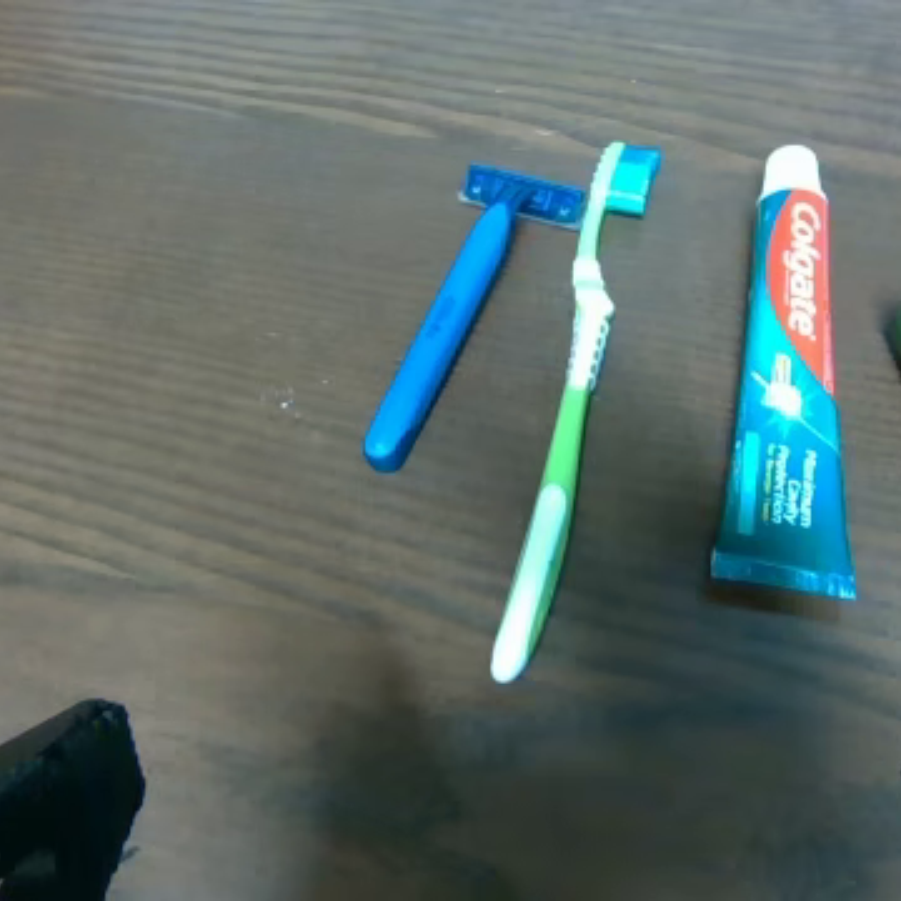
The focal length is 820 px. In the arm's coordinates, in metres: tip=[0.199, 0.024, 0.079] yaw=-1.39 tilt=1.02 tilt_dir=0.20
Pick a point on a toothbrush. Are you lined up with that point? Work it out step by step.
Toothbrush: pixel (566, 429)
Where the gripper would land if lowered vertically: (503, 842)
Gap right in the picture ≈ 0.016 m
Gap up in the picture ≈ 0.100 m
Picture right, in the arm's axes = (cos(yaw), sin(yaw)) = (cos(-1.39), sin(-1.39)) = (0.180, -0.984)
Picture up, in the arm's axes = (-sin(yaw), cos(yaw)) = (0.984, 0.180)
Move = gap right · picture right + gap up · picture up = 0.016 · (0.180, -0.984) + 0.100 · (0.984, 0.180) = (0.101, 0.002) m
Goal = tip + move = (0.199, 0.024) + (0.101, 0.002) = (0.300, 0.026) m
Distance to move = √(0.101² + 0.002²) = 0.101 m
Lined up (within 0.02 m)? 0.101 ≥ 0.02, so no
